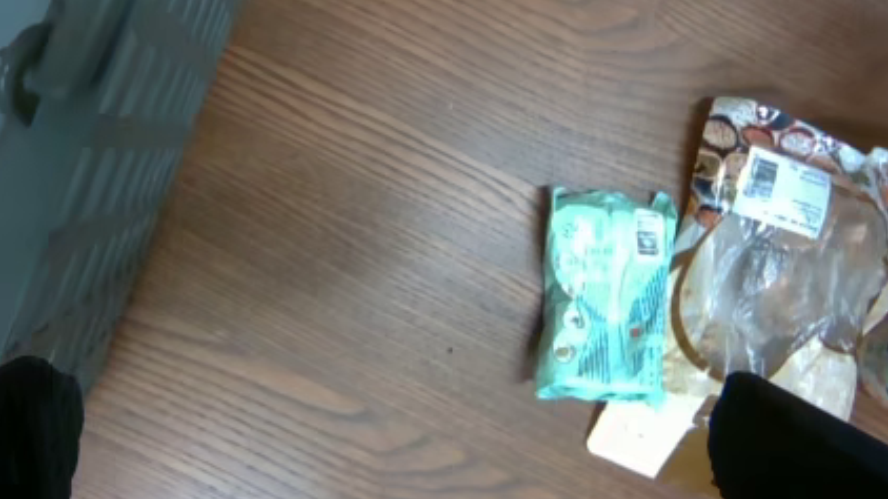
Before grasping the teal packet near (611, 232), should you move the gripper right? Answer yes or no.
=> yes
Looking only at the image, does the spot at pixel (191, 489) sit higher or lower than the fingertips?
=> lower
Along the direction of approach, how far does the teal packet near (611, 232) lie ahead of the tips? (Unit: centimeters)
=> 26 cm
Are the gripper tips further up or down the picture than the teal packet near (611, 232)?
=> down
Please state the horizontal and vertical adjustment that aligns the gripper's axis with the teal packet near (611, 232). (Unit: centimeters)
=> right: 13 cm, down: 14 cm
